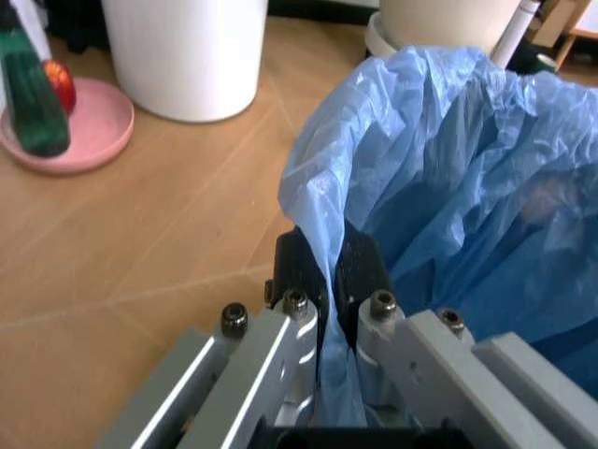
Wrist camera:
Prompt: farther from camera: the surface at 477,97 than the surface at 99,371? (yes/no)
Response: no

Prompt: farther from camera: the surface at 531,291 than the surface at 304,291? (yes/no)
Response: yes

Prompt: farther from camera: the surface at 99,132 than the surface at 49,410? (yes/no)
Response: yes

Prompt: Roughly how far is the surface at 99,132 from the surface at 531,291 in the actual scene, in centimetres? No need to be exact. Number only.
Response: 69

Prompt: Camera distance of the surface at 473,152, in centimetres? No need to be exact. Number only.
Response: 18

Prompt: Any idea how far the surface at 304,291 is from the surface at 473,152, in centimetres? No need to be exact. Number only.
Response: 14

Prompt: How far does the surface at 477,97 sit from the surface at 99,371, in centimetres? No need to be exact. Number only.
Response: 46

